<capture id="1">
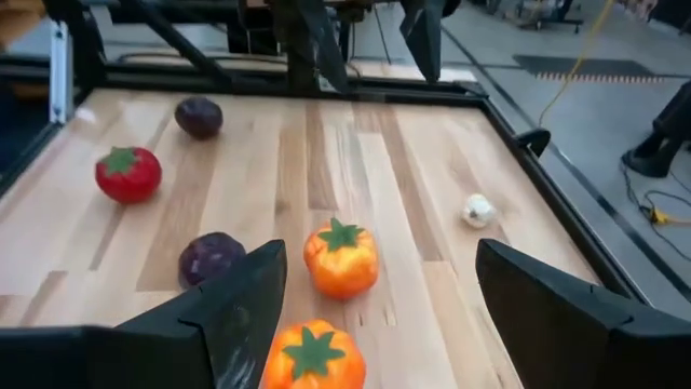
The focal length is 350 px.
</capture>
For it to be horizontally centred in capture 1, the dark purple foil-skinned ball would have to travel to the right.
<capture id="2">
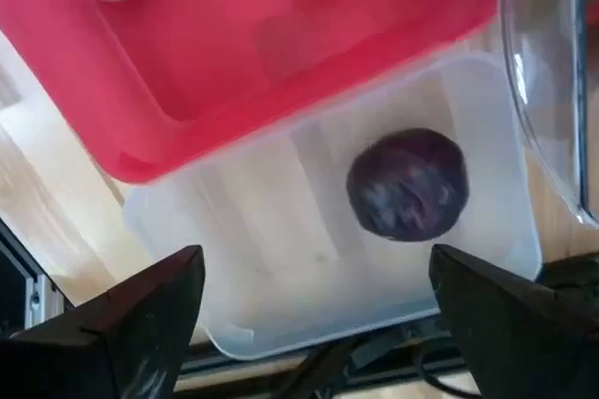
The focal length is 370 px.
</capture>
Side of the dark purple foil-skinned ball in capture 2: right.
